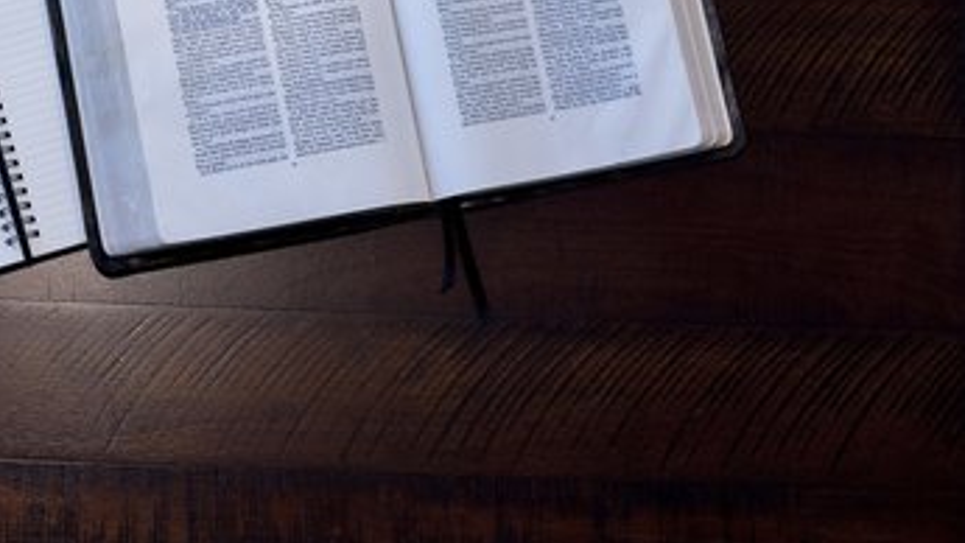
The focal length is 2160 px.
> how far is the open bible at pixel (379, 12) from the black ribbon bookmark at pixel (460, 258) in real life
Around 16 cm
